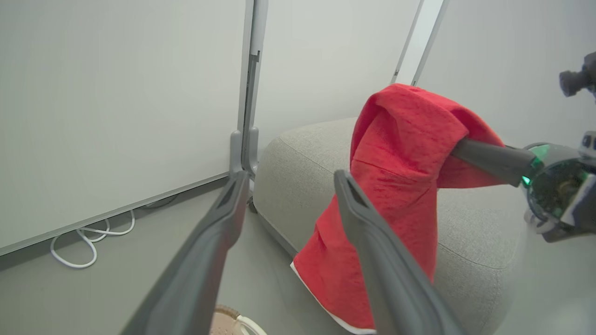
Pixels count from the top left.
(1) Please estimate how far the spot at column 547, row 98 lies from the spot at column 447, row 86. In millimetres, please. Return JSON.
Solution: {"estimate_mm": 429}
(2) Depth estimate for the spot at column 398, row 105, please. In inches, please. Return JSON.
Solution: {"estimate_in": 7}
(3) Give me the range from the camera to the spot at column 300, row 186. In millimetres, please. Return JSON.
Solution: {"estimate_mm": 497}
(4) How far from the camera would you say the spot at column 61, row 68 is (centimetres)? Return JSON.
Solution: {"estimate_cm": 41}
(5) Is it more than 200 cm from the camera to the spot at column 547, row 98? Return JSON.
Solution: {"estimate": false}
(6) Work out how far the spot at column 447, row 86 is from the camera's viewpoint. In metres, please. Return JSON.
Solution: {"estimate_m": 1.25}
